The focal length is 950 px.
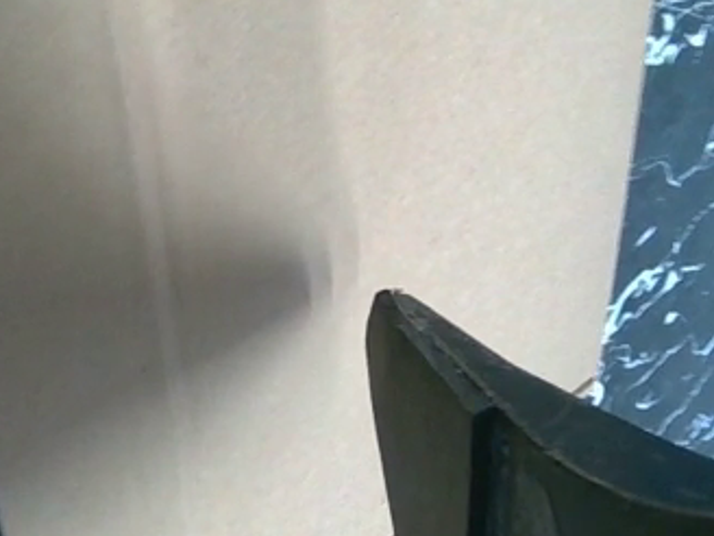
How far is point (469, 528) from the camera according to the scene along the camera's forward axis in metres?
0.10

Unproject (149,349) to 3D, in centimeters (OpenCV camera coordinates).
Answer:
(-3.1, 1.2, 14.0)

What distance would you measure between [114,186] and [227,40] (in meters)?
0.03

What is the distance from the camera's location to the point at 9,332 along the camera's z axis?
121mm

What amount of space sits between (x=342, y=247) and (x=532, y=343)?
8.0 centimetres

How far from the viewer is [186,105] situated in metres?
0.13

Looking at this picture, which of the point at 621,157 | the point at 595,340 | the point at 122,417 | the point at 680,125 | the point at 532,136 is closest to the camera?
the point at 122,417

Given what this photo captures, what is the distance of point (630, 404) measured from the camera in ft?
1.28

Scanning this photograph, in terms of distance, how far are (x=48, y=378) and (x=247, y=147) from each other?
0.143 ft

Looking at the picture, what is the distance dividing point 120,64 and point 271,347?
0.06m

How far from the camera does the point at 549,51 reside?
0.18 m

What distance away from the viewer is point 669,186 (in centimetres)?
33.4

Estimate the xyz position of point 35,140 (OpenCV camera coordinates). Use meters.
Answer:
(-0.040, -0.016, 0.112)

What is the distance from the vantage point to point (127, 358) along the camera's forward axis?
0.14 m

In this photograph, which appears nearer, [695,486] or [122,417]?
[695,486]

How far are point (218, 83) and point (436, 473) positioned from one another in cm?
5.8

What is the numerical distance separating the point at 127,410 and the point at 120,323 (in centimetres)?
1.6

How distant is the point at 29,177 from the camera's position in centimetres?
11.3

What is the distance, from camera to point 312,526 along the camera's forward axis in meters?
0.19

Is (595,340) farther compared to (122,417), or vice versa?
(595,340)

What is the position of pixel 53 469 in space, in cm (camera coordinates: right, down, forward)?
(-4.5, 3.0, 13.7)

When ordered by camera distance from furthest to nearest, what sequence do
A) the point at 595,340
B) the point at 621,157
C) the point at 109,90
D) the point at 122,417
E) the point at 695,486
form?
the point at 595,340 > the point at 621,157 > the point at 122,417 > the point at 109,90 > the point at 695,486

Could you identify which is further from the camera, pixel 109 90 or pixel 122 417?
pixel 122 417
